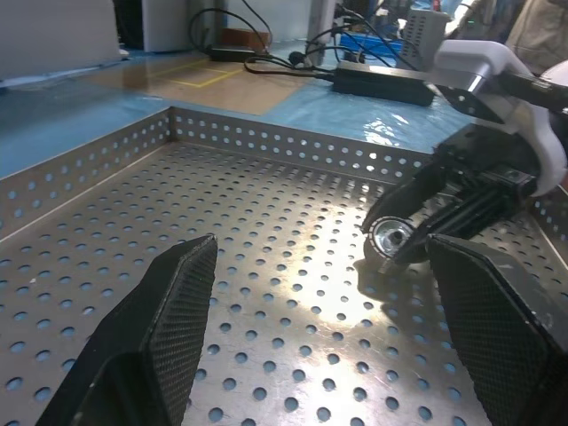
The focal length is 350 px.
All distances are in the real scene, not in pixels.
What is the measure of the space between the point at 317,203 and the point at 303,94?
15.70 inches

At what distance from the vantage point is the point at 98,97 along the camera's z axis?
526 millimetres

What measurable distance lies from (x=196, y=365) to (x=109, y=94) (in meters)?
0.577

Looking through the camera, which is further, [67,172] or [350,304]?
[67,172]

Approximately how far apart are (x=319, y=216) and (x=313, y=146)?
0.105m

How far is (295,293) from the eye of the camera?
214 mm

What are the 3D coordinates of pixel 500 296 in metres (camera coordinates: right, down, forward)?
(0.043, 0.016, 0.069)

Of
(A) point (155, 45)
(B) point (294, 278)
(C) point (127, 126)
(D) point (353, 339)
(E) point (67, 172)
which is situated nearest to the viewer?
(D) point (353, 339)

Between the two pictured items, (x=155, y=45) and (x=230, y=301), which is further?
(x=155, y=45)

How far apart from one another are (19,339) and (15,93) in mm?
487

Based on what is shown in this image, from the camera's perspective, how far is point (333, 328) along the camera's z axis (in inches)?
7.61

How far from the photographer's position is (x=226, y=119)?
38.3cm

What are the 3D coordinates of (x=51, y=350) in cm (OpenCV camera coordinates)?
(-11.6, 6.7, 17.1)

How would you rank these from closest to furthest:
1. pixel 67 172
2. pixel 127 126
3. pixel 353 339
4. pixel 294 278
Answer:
pixel 353 339 < pixel 294 278 < pixel 67 172 < pixel 127 126

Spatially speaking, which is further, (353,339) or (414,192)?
(414,192)

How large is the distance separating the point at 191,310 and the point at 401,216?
8.35 inches

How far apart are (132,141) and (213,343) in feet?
0.794

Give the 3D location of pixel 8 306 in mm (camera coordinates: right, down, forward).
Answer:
(-152, 50, 189)

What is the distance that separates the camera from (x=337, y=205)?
12.22 inches

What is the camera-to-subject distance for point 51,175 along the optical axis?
26.0cm

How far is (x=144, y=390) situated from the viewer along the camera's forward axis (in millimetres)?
61

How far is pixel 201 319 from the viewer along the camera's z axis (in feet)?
0.284

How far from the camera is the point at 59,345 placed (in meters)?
0.173
